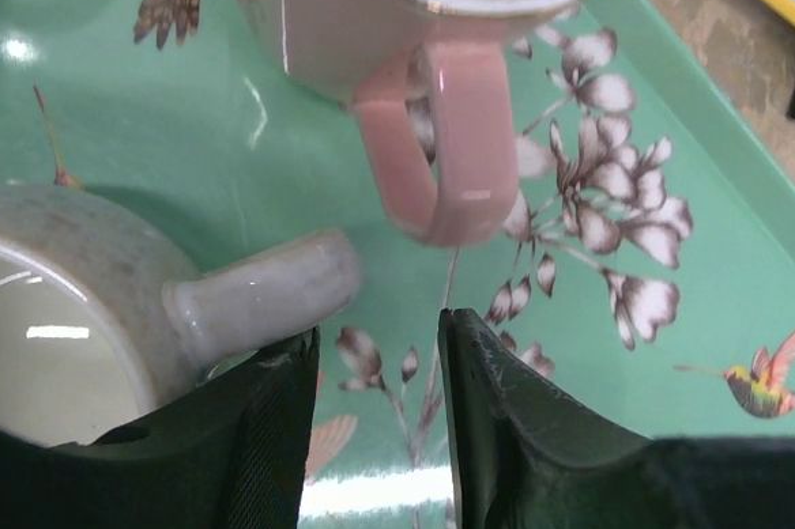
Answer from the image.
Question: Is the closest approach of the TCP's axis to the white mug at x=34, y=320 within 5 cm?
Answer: no

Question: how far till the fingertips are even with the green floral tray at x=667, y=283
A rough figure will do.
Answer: about 0.06 m

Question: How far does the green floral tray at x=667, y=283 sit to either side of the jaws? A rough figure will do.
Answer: right 0.11 m

